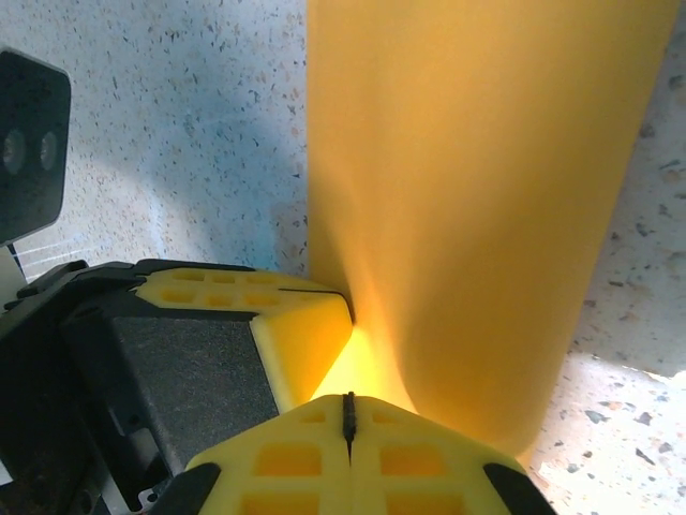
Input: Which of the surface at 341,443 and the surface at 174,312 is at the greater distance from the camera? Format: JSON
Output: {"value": "surface at 174,312"}
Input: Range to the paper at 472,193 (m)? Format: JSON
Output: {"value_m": 0.099}
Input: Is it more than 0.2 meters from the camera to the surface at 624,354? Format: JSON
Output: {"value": false}
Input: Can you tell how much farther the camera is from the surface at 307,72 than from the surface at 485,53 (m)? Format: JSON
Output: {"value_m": 0.033}
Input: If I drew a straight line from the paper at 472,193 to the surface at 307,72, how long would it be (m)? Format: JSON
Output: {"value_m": 0.061}
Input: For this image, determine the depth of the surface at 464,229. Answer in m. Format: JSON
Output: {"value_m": 0.103}
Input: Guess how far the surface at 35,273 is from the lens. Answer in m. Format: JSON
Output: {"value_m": 0.484}
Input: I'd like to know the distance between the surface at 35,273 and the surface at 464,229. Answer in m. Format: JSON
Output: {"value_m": 0.546}
